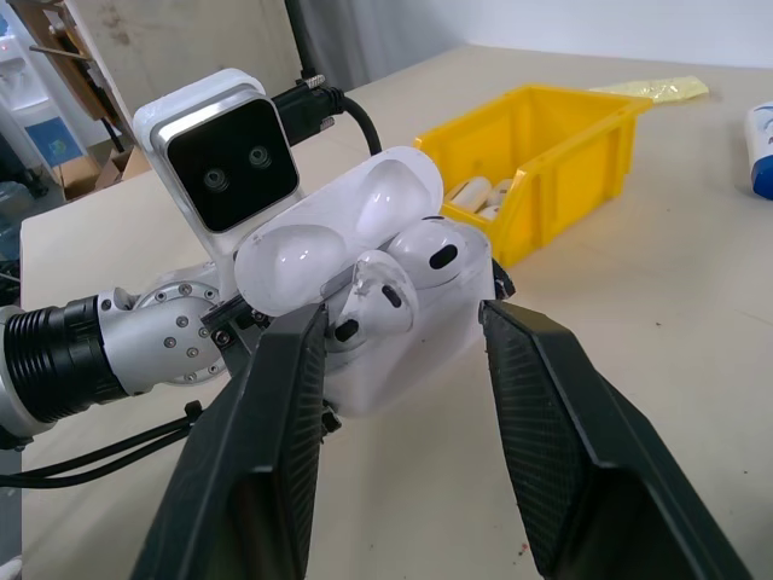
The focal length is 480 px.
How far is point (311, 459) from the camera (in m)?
0.074
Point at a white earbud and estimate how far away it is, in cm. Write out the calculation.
Location: (430, 250)
Edge pixels: (411, 226), (453, 278)
Span in pixels = √((453 − 411)² + (278 − 226)²) = 67 px
Actual span ≈ 1.6 cm
Distance = focal length × actual span ÷ span in pixels = 480 × 1.6 ÷ 67 = 11.5 cm
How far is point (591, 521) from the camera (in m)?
0.061
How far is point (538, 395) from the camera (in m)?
0.070
